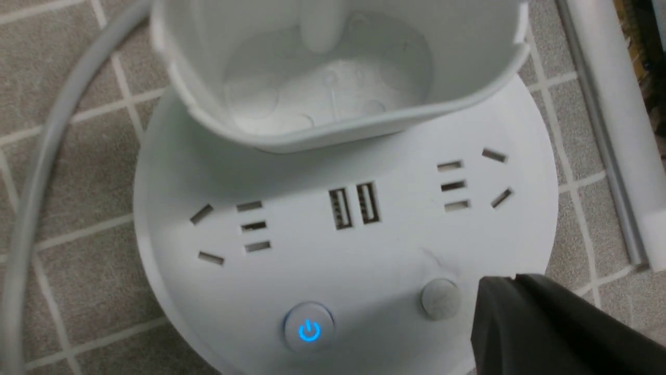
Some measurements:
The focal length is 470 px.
I'd like the distance from the camera to the small cup at (333, 67).
[1] 90 millimetres
[2] 143 millimetres
[3] 57 millimetres
[4] 226 millimetres
2
is the spot at pixel (334, 130) closer than 120 millimetres to the camera
[1] No
[2] Yes
2
In terms of distance to the camera, which is greater: the spot at pixel (347, 42) or the spot at pixel (600, 226)?
[1] the spot at pixel (347, 42)
[2] the spot at pixel (600, 226)
2
